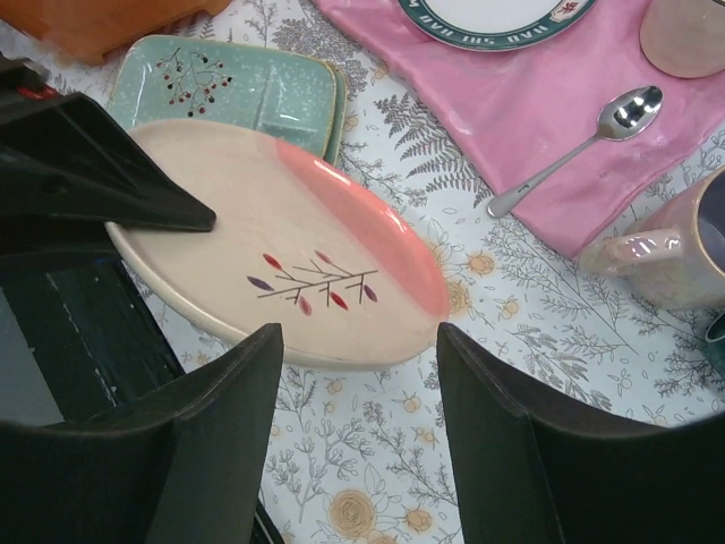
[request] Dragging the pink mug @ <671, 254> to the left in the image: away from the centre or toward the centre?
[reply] toward the centre
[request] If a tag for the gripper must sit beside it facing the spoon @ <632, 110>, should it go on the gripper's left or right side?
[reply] right
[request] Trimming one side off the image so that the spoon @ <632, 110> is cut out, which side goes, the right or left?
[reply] right
